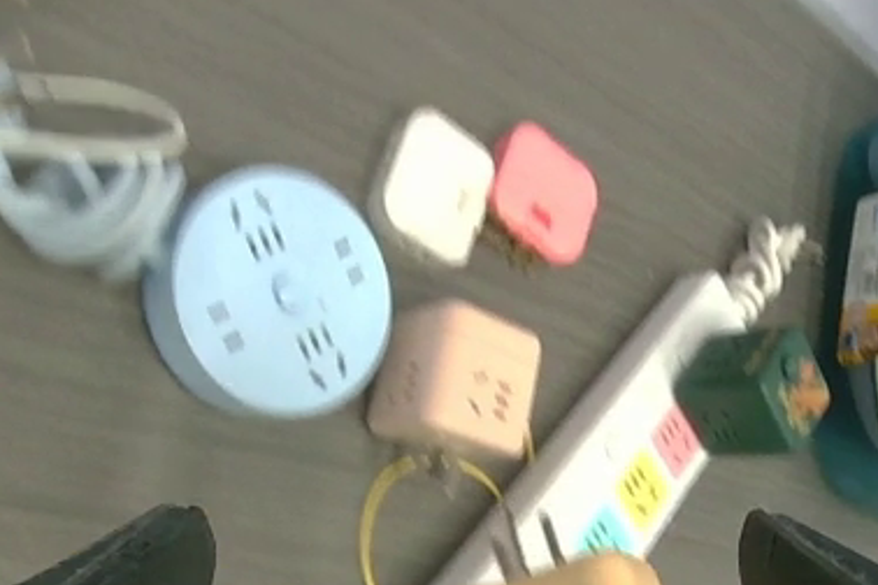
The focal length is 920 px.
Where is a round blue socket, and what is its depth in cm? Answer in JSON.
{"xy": [270, 293], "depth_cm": 36.6}
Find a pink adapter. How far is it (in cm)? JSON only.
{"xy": [544, 193], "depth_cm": 48.4}
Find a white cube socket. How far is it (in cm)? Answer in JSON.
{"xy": [435, 177], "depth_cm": 44.0}
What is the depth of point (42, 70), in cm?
34.4
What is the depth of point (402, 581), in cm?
43.6
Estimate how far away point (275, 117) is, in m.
0.405
